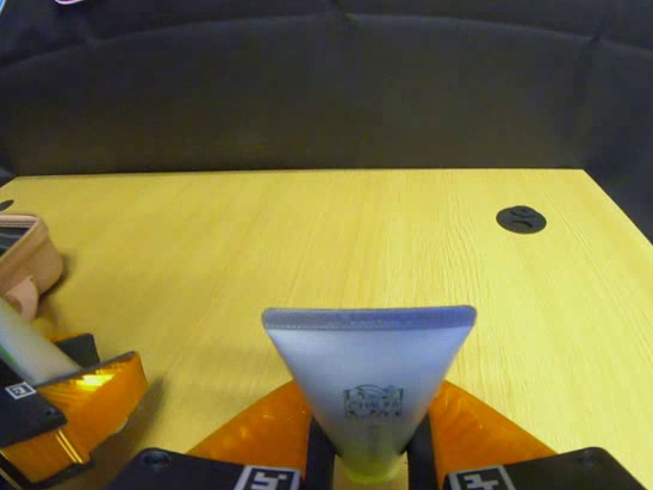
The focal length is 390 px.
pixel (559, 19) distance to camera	12.0 inches
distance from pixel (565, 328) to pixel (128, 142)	23.8 inches
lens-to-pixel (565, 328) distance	9.6 inches
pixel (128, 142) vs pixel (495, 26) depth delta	7.1 inches
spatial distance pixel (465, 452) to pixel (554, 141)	19.1 inches
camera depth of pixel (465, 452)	3.3 inches
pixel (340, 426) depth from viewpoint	3.6 inches
